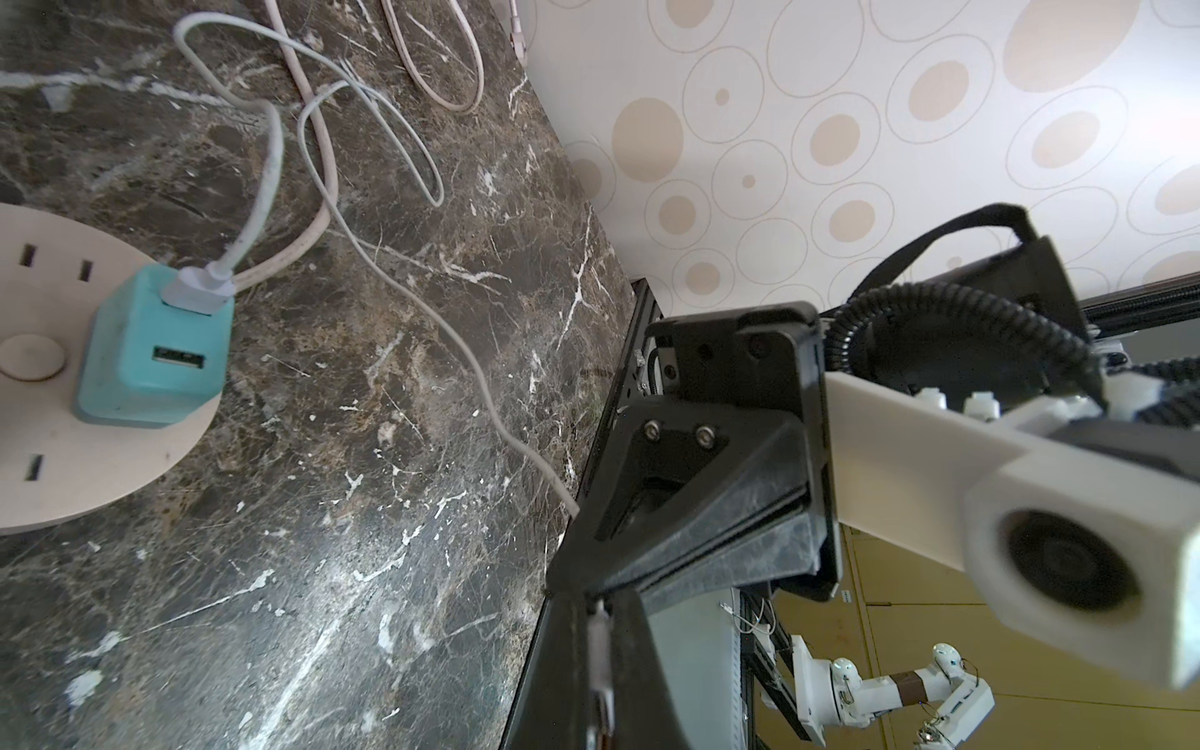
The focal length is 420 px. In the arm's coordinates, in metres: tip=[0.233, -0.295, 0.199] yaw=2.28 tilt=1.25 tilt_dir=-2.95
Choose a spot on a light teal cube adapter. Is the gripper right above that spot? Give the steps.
Light teal cube adapter: at (152, 349)
Spot straight below the gripper: (243, 616)
Error right in the image ≈ -0.075 m
Error up in the image ≈ 0.067 m
Image right, in the arm's axes = (cos(yaw), sin(yaw)) = (cos(2.28), sin(2.28)) = (-0.651, 0.759)
Image up, in the arm's axes = (-sin(yaw), cos(yaw)) = (-0.759, -0.651)
Move = error right × image right + error up × image up = -0.075 × (-0.651, 0.759) + 0.067 × (-0.759, -0.651) = (-0.002, -0.101) m
Target = tip + move = (0.233, -0.295) + (-0.002, -0.101) = (0.231, -0.396) m
Length of the move = √((-0.002)² + (-0.101)²) = 0.101 m
Lined up (within 0.02 m)? 0.101 ≥ 0.02, so no
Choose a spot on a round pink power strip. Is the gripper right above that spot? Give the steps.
Round pink power strip: at (99, 466)
Spot straight below the gripper: (243, 616)
Error right in the image ≈ -0.068 m
Error up in the image ≈ 0.042 m
Image right, in the arm's axes = (cos(yaw), sin(yaw)) = (cos(2.28), sin(2.28)) = (-0.651, 0.759)
Image up, in the arm's axes = (-sin(yaw), cos(yaw)) = (-0.759, -0.651)
Move = error right × image right + error up × image up = -0.068 × (-0.651, 0.759) + 0.042 × (-0.759, -0.651) = (0.012, -0.079) m
Target = tip + move = (0.233, -0.295) + (0.012, -0.079) = (0.245, -0.374) m
Length of the move = √(0.012² + (-0.079)²) = 0.080 m
Lined up (within 0.02 m)? 0.080 ≥ 0.02, so no
